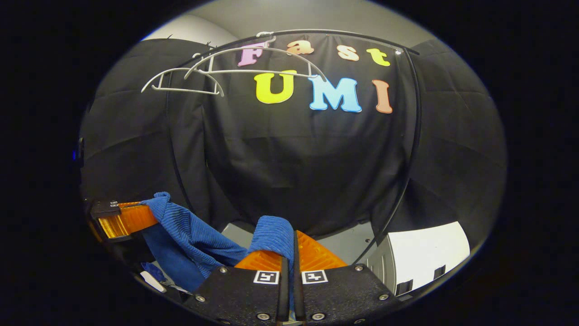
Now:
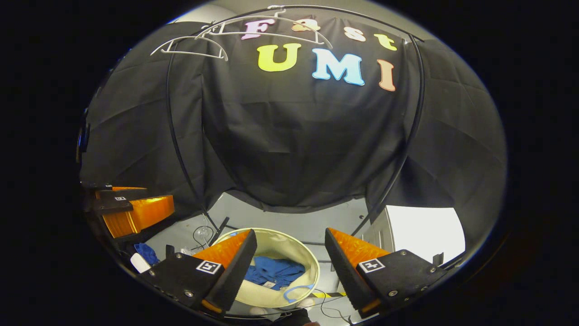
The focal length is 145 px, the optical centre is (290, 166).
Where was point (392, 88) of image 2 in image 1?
[389, 110]
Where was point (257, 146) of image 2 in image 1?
[260, 180]
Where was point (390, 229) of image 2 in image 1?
[392, 256]
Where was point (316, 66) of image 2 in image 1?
[313, 96]
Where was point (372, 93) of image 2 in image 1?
[370, 118]
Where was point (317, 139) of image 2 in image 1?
[318, 171]
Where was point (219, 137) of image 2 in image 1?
[222, 171]
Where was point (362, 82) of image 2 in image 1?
[359, 108]
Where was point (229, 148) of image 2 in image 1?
[233, 182]
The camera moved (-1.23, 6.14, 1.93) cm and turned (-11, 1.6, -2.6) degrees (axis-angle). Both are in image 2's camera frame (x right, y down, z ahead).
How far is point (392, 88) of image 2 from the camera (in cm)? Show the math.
Same point in image 1: (389, 110)
Lens distortion: too large to triangulate
Depth ≈ 66.5 cm
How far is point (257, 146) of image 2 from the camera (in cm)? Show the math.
Same point in image 1: (260, 180)
Lens distortion: small
Corrected for the turn = (260, 180) rotated by (11, -1.6, 2.6) degrees = (256, 151)
Parallax in y = 151 − 146 = 5 px, too small to triangulate
Depth ≈ 91.2 cm
